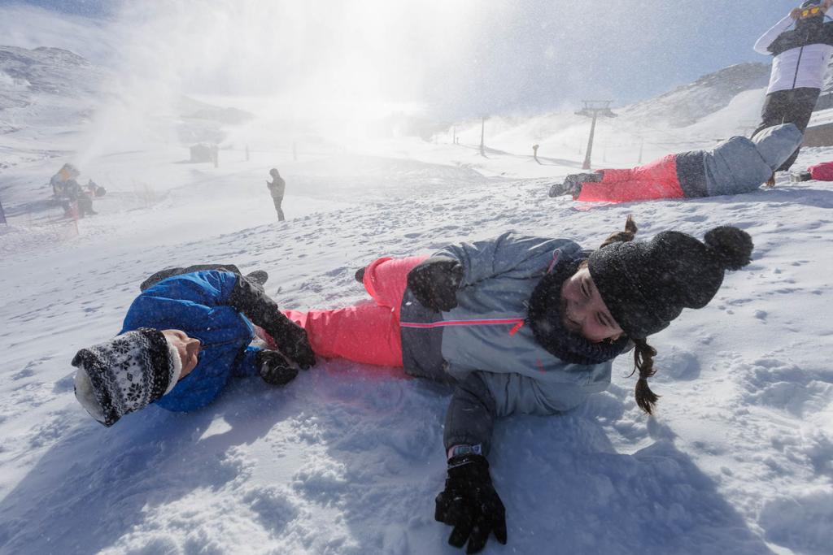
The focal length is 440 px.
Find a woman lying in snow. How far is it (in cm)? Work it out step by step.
Position in the image: (690, 171)
Edges: (550, 196), (800, 143)
Size in the image = √((800 − 550)² + (196 − 143)²) = 256 px
Physical size ≈ 140.8 cm
Distance from the camera = focal length × physical size / size in the image = 440 × 140.8 / 256 = 242.0 cm
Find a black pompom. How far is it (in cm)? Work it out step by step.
Position in the image: (730, 246)
Edges: (708, 232), (749, 259)
Size in the image = √((749 − 708)² + (259 − 232)²) = 49 px
Physical size ≈ 8.4 cm
Distance from the camera = focal length × physical size / size in the image = 440 × 8.4 / 49 = 75.4 cm
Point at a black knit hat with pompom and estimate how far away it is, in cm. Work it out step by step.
Position in the image: (665, 275)
Edges: (601, 298), (752, 244)
Size in the image = √((752 − 601)² + (298 − 244)²) = 160 px
Physical size ≈ 28.8 cm
Distance from the camera = focal length × physical size / size in the image = 440 × 28.8 / 160 = 79.2 cm
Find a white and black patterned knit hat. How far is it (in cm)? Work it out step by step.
Position in the image: (125, 374)
Edges: (76, 397), (176, 349)
Size in the image = √((176 − 76)² + (397 − 349)²) = 111 px
Physical size ≈ 21.9 cm
Distance from the camera = focal length × physical size / size in the image = 440 × 21.9 / 111 = 86.8 cm
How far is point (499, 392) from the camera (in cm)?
101.4
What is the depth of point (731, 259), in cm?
74.9
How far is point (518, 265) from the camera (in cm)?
103.7
